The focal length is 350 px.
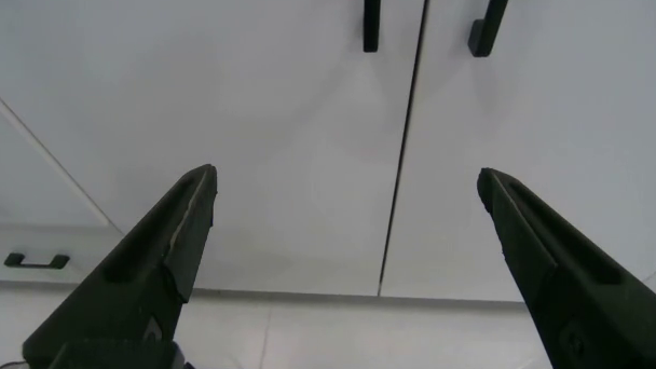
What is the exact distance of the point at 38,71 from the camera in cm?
31.5

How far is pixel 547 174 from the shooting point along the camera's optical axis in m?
0.34

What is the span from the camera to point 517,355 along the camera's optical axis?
542 millimetres

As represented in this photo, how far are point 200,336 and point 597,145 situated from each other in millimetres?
603

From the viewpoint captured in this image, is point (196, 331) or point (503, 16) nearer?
point (503, 16)

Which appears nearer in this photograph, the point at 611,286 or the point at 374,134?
the point at 611,286

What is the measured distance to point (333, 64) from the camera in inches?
11.44

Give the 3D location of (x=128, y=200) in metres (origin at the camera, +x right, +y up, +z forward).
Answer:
(-0.265, -0.021, 0.466)

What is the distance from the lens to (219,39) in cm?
28.2

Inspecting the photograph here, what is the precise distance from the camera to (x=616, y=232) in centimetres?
39.5

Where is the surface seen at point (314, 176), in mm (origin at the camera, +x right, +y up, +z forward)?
(-15, 9, 389)

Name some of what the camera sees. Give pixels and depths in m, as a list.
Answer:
- white cabinet doors (250, 154): 0.379 m

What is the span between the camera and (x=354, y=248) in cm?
47.4

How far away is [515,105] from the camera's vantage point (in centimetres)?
29.1

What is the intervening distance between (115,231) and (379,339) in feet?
1.45

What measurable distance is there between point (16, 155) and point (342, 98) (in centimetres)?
39.3

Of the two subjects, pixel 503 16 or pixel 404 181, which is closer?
pixel 503 16

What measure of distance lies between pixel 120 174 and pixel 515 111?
1.413 ft
